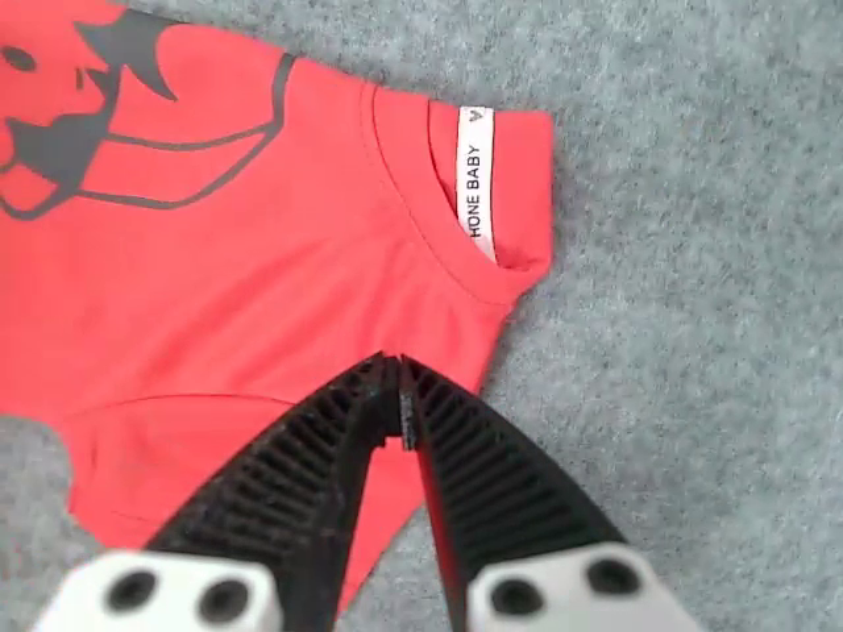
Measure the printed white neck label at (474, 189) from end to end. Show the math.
Actual size ≈ 4.4 cm
Edge pixels: (474, 107), (475, 244)
Size in pixels = sqrt((475 - 474)^2 + (244 - 107)^2) = 137 px
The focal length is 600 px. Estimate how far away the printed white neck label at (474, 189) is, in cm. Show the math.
Distance = focal length * actual size / size in pixels = 600 * 4.4 / 137 = 19.3 cm
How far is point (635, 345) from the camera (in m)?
0.228
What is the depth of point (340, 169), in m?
0.207
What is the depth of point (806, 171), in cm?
21.7
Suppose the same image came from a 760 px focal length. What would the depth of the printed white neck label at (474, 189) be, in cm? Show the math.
Distance = focal length * actual size / size in pixels = 760 * 4.4 / 137 = 24.4 cm
